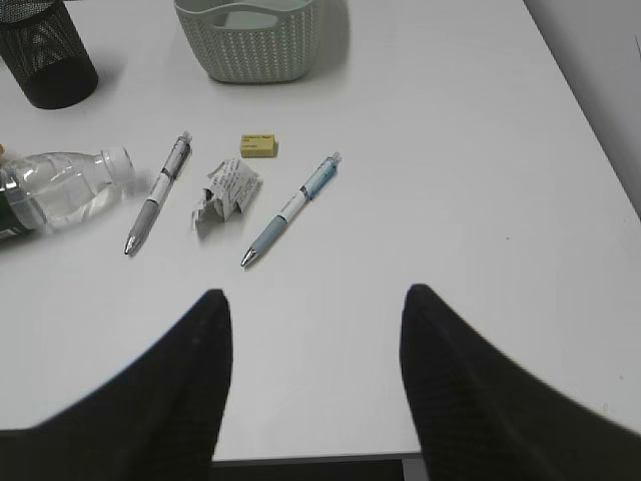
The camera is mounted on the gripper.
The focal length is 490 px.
If the blue-clip pen @ (310,189) and the grey pen @ (170,172) were swept leftward together in the camera's view, which of the blue-clip pen @ (310,189) or the grey pen @ (170,172) would be at the back, liable to be bumped from behind?
(1) the grey pen
(2) the blue-clip pen

(2)

If the grey pen @ (170,172) is going to bump into the blue-clip pen @ (310,189) by moving sideways, it has to move which way in the picture, left or right?
(1) right
(2) left

(1)

